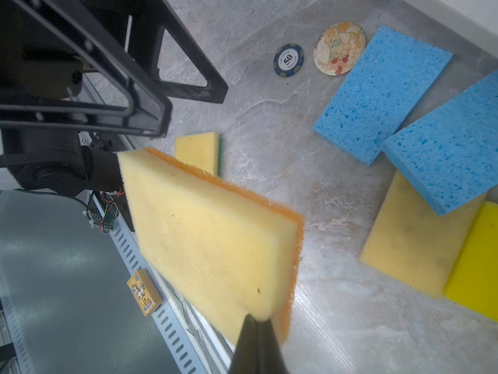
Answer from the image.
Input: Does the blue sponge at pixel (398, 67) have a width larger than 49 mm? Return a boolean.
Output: True
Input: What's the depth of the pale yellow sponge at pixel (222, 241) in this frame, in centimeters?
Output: Around 8.4 cm
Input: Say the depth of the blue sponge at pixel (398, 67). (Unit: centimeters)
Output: Around 22.6 cm
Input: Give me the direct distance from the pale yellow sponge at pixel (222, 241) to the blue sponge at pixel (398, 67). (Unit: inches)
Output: Around 10.0 in
